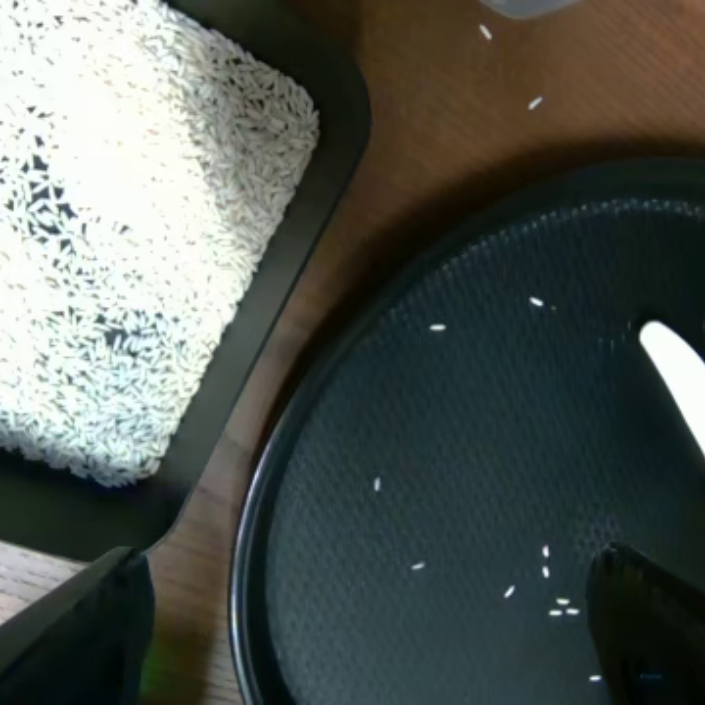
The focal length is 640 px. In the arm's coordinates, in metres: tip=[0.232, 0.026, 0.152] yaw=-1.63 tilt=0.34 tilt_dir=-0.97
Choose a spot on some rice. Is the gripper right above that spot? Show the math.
Rice: at (44, 218)
Where the gripper would land: (260, 345)
Error right in the picture ≈ -0.070 m
Error up in the picture ≈ 0.047 m
Picture right, in the arm's axes = (cos(yaw), sin(yaw)) = (cos(-1.63), sin(-1.63)) = (-0.059, -0.998)
Picture up, in the arm's axes = (-sin(yaw), cos(yaw)) = (0.998, -0.059)
Move = error right × picture right + error up × picture up = -0.070 × (-0.059, -0.998) + 0.047 × (0.998, -0.059) = (0.051, 0.067) m
Goal = tip + move = (0.232, 0.026) + (0.051, 0.067) = (0.283, 0.093) m
Length of the move = √(0.051² + 0.067²) = 0.084 m
Lined up (within 0.02 m)? 0.084 ≥ 0.02, so no
